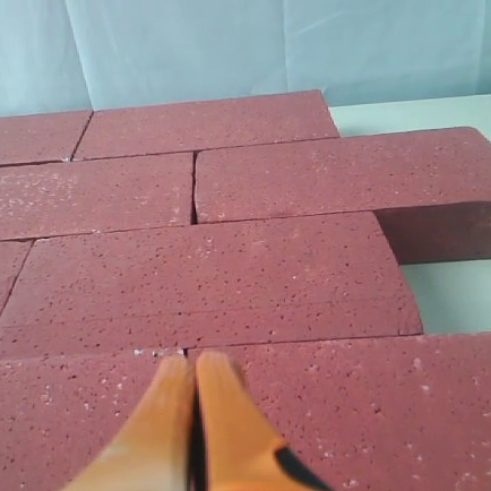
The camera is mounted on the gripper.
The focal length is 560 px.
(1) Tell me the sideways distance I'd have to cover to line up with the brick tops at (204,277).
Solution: Around 0.5 cm to the right.
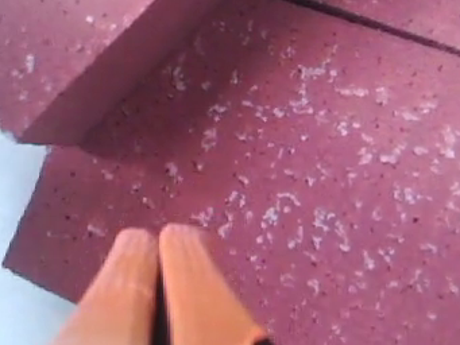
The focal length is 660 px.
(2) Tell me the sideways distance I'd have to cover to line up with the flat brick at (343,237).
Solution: Around 5.6 cm to the right.
